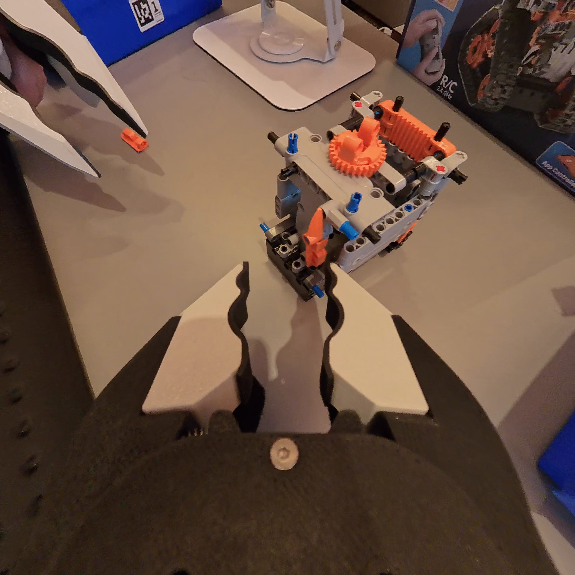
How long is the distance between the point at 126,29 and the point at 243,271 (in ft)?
1.349

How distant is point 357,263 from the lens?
0.161m

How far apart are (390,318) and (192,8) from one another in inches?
20.40

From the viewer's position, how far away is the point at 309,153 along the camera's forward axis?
0.428 ft

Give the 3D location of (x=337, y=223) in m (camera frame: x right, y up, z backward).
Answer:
(0.024, 0.031, -0.115)

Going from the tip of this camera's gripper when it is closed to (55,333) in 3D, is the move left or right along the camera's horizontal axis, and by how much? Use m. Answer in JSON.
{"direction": "left", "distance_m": 0.171}

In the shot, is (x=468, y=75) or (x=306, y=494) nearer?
(x=306, y=494)

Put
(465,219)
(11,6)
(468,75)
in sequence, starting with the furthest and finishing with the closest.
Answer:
(468,75) > (465,219) > (11,6)

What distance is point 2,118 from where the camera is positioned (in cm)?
15.2

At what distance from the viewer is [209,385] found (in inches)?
2.62

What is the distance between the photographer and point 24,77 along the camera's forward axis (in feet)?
0.644

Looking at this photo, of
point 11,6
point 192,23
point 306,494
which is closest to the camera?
point 306,494

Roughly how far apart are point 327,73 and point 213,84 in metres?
0.147

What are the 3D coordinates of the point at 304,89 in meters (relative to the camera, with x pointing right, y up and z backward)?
(0.021, 0.245, -0.299)

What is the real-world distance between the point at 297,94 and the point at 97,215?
264mm

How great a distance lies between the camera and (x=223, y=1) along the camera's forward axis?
38.3 centimetres

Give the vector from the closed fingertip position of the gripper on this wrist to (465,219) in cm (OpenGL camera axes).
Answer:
(17.1, 5.1, -8.0)

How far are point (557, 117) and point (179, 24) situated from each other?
18.88 inches

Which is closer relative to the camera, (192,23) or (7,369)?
(7,369)

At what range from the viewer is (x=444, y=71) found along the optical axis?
0.283 m

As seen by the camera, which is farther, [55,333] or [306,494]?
[55,333]

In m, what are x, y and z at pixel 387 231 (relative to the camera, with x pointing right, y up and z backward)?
(0.060, 0.034, -0.145)

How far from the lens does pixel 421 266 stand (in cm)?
21.4

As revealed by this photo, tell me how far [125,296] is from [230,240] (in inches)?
3.87

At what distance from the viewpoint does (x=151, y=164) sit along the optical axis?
0.836ft

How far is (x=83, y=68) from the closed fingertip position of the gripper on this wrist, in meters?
0.202

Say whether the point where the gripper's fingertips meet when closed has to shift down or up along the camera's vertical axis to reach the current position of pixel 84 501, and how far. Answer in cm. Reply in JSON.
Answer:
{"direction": "down", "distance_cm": 5.5}
